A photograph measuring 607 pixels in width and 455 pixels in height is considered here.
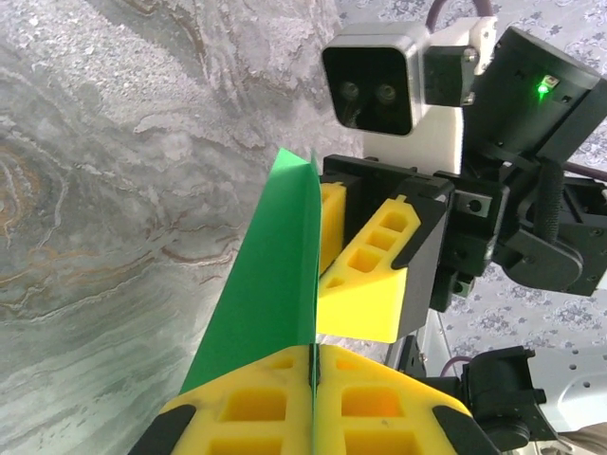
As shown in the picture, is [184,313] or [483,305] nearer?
[184,313]

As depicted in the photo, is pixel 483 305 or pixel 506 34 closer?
pixel 506 34

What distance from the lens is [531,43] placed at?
0.628 feet

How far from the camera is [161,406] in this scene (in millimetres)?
165

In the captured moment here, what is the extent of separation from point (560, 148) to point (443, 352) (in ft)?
1.881

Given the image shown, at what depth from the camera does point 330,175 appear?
190mm

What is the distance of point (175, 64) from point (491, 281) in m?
0.640

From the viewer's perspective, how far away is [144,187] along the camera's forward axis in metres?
0.183

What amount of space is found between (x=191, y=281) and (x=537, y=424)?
0.352 m

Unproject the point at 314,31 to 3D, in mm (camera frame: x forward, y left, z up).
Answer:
(448, -8, 238)

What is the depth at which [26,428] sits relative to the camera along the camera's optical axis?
12.1 cm

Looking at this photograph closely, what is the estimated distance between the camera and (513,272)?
0.241m

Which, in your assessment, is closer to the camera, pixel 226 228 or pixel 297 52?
pixel 226 228

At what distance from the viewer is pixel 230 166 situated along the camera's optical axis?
24.7 cm

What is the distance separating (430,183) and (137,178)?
138 mm

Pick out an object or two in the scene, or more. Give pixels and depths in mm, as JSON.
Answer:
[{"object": "paper plane", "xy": [270, 275], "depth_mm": 125}]

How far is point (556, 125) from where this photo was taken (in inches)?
8.24

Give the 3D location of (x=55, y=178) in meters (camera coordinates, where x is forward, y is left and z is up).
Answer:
(0.146, 0.100, 0.020)
